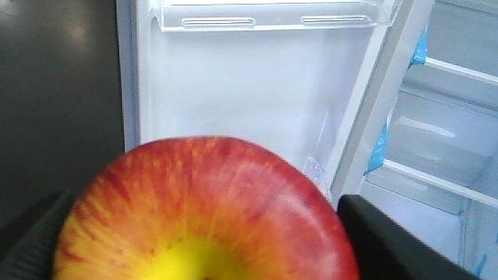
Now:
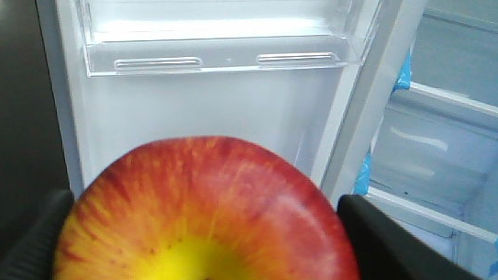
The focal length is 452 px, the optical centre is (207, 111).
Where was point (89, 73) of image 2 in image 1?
[162, 28]
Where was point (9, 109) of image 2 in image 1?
[32, 97]
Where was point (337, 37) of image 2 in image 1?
[369, 4]
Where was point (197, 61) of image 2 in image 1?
[251, 21]
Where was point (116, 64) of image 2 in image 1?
[183, 22]
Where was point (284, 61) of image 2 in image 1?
[325, 21]
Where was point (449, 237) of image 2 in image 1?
[458, 214]
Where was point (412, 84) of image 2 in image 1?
[427, 59]
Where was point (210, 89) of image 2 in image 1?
[253, 52]
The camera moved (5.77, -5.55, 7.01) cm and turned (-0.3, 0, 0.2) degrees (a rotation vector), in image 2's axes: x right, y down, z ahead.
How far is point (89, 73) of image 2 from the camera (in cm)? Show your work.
Same point in image 1: (162, 28)
Lens distortion: small
With the camera's turn undone = (162, 28) rotated by (0.3, 0, -0.2) degrees = (162, 26)
Parallax in x = 162 − 89 = 73 px
Pixels from centre = 162 − 207 = -45 px
Depth = (focal length × move right − pixels from centre × move ahead) ÷ parallax = (452 × 5.77 − (-45) × 7.01) ÷ 73 = (2608.04 − (-315.45)) ÷ 73 = 2923.49 ÷ 73 = 40.0 cm
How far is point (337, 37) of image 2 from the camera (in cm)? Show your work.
Same point in image 1: (369, 4)
Lens distortion: small
With the camera's turn undone = (369, 4) rotated by (0.3, 0, -0.2) degrees = (369, 1)
Parallax in y = 1 − 37 = -36 px
Pixels from centre = 1 − 111 = -110 px
Depth = (focal length × move down − pixels from centre × move ahead) ÷ parallax = (452 × (-5.55) − (-110) × 7.01) ÷ (-36) = (-2508.6 − (-771.1)) ÷ (-36) = -1737.5 ÷ (-36) = 48.3 cm
